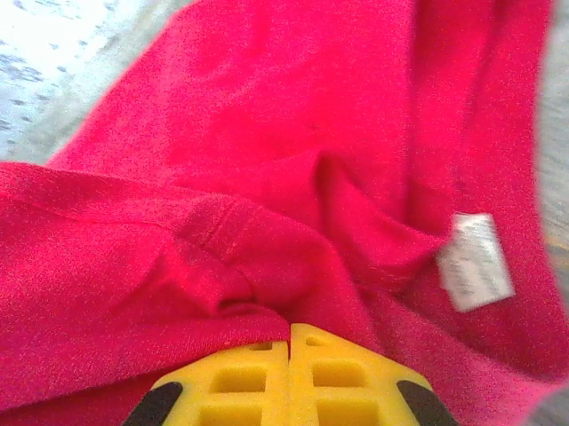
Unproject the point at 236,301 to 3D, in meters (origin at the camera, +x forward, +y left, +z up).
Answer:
(0.088, 0.013, -0.022)

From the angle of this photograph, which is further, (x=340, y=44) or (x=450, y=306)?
(x=340, y=44)

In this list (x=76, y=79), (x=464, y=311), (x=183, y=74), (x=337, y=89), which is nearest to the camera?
(x=464, y=311)

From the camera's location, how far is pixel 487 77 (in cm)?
12.0

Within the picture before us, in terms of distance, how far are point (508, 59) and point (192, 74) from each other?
15.6 cm

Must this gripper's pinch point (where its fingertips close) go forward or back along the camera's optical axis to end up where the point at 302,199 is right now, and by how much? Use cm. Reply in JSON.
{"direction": "forward", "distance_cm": 2.6}

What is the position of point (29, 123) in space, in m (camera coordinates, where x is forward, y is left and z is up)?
(0.487, 0.363, 0.127)

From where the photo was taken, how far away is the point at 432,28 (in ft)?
0.43

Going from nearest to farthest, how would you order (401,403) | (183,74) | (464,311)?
1. (401,403)
2. (464,311)
3. (183,74)

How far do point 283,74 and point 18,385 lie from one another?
0.14 m

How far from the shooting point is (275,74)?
0.523 ft

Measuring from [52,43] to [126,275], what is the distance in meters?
0.47

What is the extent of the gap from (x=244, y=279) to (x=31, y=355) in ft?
0.15

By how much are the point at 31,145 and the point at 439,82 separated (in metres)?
0.51

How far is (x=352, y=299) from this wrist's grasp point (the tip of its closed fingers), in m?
0.02

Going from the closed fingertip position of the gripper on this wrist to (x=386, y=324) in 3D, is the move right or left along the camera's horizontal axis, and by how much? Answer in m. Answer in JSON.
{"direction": "right", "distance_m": 0.028}

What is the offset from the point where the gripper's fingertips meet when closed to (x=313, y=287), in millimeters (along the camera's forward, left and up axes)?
(7, -7, 14)

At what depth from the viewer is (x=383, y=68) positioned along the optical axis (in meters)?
0.13

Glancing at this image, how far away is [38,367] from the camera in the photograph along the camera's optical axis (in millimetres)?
67

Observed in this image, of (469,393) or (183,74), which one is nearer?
(469,393)

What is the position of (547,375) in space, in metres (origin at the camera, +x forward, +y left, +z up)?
(0.088, -0.067, -0.042)

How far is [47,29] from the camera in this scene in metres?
0.40

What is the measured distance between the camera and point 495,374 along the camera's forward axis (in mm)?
89

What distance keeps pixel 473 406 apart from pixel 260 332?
0.06 m

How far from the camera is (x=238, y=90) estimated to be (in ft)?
0.55

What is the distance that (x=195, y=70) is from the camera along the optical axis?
0.20 metres
